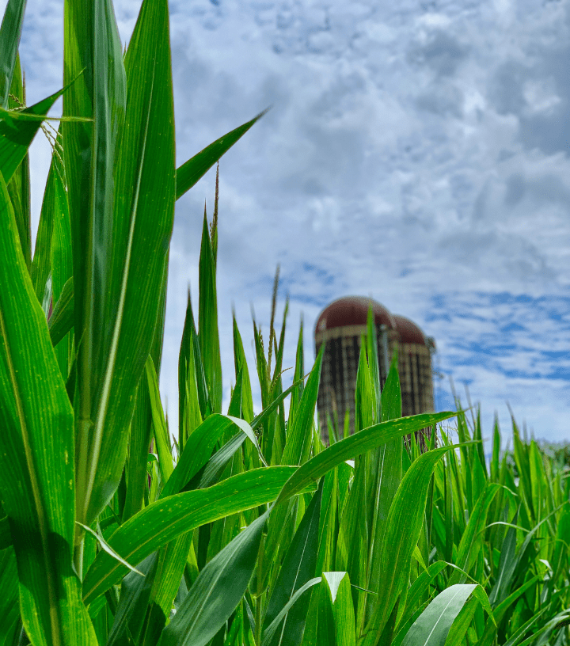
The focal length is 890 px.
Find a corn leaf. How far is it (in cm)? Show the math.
Pixel: (181, 520)
Edges: (83, 582), (294, 468)
Size in the image = √((294 - 83)² + (582 - 468)²) = 240 px
True size ≈ 47.6 cm
Depth = focal length × true size / size in the image = 890 × 47.6 / 240 = 176.5 cm
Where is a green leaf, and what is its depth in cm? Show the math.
Pixel: (384, 476)
Edges: (367, 618), (396, 350)
Size in the image = √((396 - 367)² + (618 - 350)²) = 270 px
True size ≈ 56.7 cm
Depth = focal length × true size / size in the image = 890 × 56.7 / 270 = 186.9 cm
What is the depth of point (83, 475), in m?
1.776
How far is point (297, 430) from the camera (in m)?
1.885
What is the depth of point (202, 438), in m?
1.811
